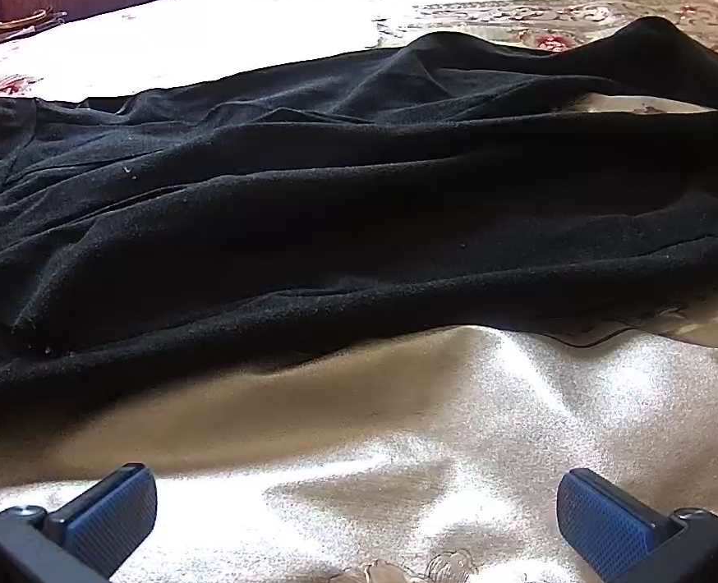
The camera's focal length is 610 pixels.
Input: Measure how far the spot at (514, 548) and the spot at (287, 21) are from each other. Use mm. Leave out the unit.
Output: 792
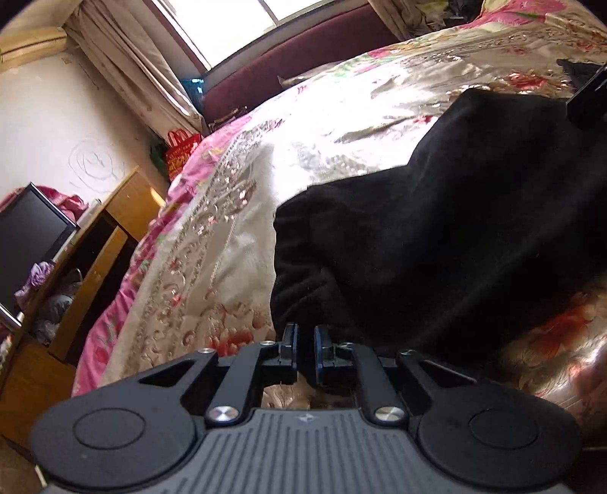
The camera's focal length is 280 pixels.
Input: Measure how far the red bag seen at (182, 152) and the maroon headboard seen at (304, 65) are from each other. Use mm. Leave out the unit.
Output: 1134
